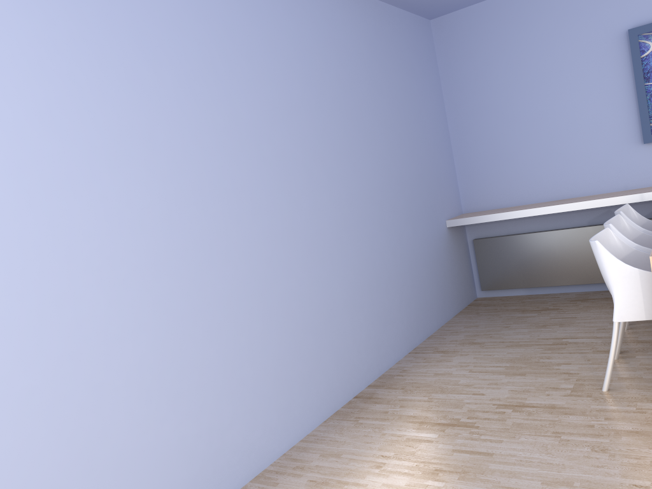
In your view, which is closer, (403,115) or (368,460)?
(368,460)

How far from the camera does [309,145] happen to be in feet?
11.3

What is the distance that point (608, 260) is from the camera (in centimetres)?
286

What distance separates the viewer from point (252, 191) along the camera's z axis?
2.96m

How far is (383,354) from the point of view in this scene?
3.91 meters

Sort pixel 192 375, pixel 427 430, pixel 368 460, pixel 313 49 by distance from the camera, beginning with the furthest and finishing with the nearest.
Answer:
1. pixel 313 49
2. pixel 427 430
3. pixel 368 460
4. pixel 192 375

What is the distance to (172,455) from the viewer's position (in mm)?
2364

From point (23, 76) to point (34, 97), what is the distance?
0.08 metres

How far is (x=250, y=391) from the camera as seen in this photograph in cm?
279

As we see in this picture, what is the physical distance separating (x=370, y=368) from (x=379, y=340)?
8.6 inches

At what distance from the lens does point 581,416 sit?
2.73m

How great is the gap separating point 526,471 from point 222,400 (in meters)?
1.36

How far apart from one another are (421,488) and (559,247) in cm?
325

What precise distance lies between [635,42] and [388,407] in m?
3.44

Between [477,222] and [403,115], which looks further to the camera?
[477,222]

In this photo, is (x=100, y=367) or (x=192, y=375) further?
(x=192, y=375)

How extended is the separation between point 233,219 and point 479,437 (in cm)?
160

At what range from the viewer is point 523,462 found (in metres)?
2.42

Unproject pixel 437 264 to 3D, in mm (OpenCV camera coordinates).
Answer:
(951, 172, 4834)

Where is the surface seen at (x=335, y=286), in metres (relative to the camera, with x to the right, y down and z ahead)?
(0.06, 0.26, 3.51)

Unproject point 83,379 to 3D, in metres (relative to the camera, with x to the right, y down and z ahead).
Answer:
(-0.89, 0.49, 2.07)

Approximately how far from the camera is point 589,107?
473cm

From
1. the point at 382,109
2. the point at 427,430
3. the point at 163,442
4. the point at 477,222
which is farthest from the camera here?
the point at 477,222
